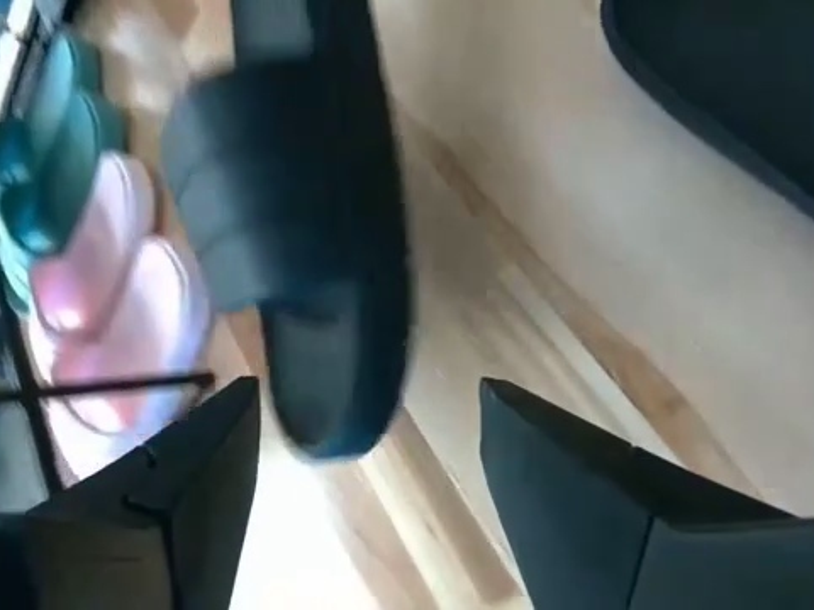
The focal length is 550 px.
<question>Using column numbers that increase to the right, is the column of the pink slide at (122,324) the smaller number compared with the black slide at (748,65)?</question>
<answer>Yes.</answer>
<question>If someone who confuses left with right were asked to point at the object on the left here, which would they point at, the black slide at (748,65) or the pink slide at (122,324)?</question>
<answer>The black slide.</answer>
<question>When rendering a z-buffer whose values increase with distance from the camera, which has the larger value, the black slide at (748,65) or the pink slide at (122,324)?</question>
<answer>The pink slide.</answer>
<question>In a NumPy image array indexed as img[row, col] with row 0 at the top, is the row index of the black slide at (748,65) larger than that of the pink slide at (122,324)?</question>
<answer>No.</answer>
